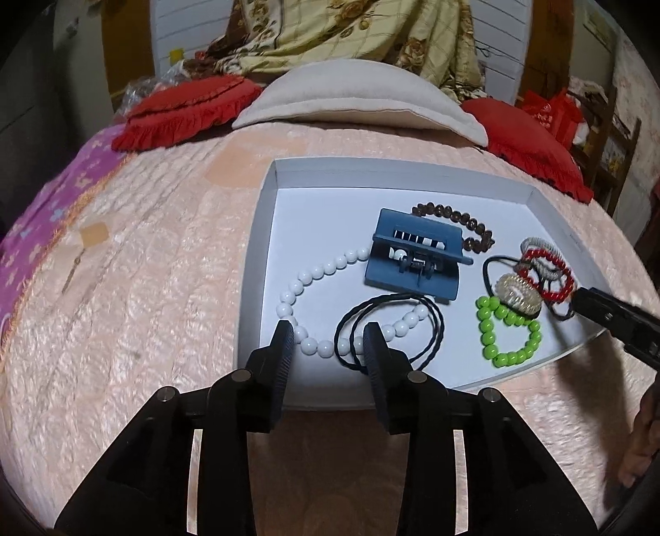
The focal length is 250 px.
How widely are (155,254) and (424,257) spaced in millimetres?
207

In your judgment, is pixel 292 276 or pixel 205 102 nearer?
pixel 292 276

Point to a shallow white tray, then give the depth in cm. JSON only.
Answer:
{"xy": [268, 215], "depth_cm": 20.1}

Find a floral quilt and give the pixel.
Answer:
(342,32)

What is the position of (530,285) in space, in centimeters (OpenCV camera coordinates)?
(16.7, 1.3, 15.9)

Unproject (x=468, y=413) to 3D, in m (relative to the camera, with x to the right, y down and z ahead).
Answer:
(0.046, 0.047, 0.064)

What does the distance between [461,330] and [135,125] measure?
59.2 centimetres

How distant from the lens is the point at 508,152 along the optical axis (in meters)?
0.368

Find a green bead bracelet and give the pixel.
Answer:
(507,330)

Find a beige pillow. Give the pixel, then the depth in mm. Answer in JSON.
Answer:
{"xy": [354, 98], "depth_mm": 332}

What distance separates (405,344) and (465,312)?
0.053 metres

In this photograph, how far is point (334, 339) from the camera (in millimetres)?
141

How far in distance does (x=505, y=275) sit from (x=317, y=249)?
0.510 feet

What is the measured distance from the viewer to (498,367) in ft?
0.421

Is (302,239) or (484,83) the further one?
(484,83)

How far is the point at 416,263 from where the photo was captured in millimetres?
155

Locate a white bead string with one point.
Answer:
[313,276]

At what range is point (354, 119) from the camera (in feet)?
1.194

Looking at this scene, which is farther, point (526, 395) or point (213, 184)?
point (213, 184)

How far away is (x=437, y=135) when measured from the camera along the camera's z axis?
1.248ft

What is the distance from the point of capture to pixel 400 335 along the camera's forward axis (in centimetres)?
14.4

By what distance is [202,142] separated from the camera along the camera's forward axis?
13.46 inches

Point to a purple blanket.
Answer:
[54,205]
